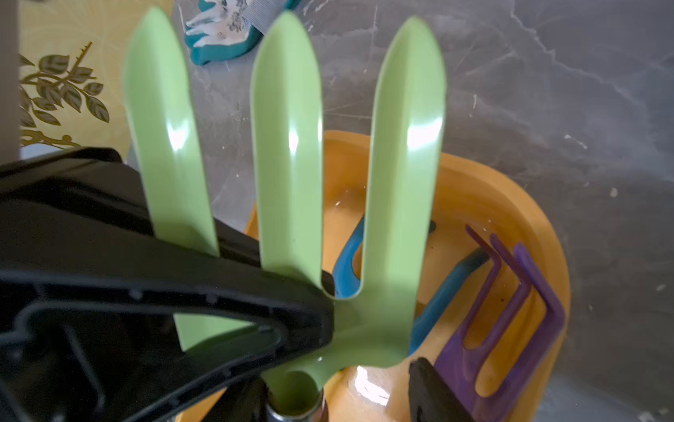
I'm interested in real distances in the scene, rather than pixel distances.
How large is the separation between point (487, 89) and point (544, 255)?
0.413 ft

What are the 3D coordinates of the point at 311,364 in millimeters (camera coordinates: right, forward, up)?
(-8, 84, -45)

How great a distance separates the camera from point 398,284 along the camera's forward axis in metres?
0.083

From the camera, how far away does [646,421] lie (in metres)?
0.120

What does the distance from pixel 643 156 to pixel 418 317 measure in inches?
5.35

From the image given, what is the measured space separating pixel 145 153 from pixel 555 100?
0.679 feet

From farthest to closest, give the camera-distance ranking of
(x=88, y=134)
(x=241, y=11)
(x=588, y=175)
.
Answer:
(x=88, y=134) → (x=241, y=11) → (x=588, y=175)

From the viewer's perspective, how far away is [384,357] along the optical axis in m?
0.088

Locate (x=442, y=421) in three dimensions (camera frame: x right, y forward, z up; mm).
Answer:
(26, 67, -49)

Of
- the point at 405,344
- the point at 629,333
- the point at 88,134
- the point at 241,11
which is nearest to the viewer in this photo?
the point at 405,344

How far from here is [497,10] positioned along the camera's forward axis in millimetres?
191

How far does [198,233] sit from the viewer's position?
0.236 feet

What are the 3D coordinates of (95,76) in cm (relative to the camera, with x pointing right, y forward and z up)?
(-43.1, 47.3, 22.2)

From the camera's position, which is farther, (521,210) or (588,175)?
(588,175)

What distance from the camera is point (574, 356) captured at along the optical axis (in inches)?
5.36

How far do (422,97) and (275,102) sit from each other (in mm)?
37

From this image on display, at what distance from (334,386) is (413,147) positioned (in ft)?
0.593

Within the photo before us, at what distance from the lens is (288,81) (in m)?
0.063

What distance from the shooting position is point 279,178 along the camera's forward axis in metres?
0.071

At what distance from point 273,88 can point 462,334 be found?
0.153 m

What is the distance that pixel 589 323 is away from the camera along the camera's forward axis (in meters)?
0.136

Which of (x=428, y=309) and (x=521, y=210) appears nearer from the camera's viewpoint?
(x=521, y=210)

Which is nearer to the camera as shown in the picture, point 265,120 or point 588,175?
point 265,120
